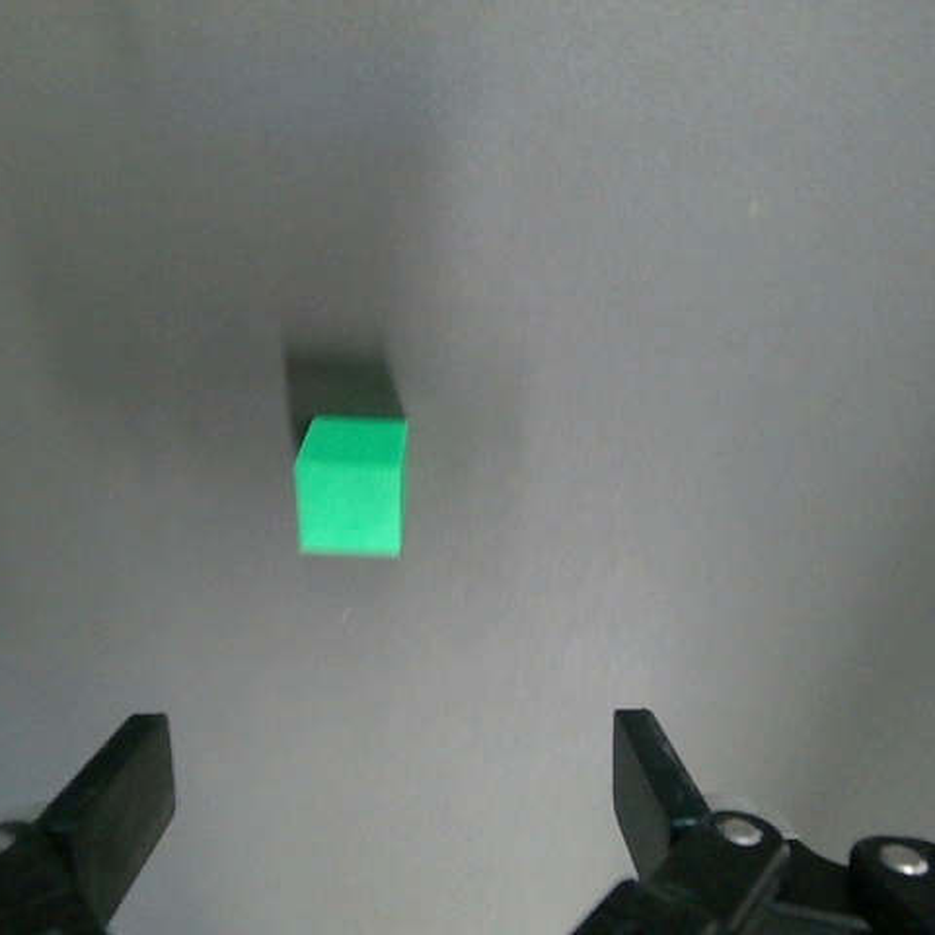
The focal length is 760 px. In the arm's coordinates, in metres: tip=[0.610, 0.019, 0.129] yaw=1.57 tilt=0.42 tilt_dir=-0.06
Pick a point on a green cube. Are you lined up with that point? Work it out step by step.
Green cube: pixel (349, 487)
Where the gripper would land: (421, 470)
Error right in the image ≈ -0.021 m
Error up in the image ≈ 0.011 m, after correcting for the viewing angle (in raw pixels, the point is below the landing spot)
Image right, in the arm's axes = (cos(yaw), sin(yaw)) = (cos(1.57), sin(1.57)) = (0.001, 1.000)
Image up, in the arm's axes = (-sin(yaw), cos(yaw)) = (-1.000, 0.001)
Move = error right · image right + error up · image up = -0.021 · (0.001, 1.000) + 0.011 · (-1.000, 0.001) = (-0.011, -0.021) m
Goal = tip + move = (0.610, 0.019) + (-0.011, -0.021) = (0.599, -0.002) m
Length of the move = √((-0.011)² + (-0.021)²) = 0.024 m
Lined up (within 0.02 m)? 0.024 ≥ 0.02, so no
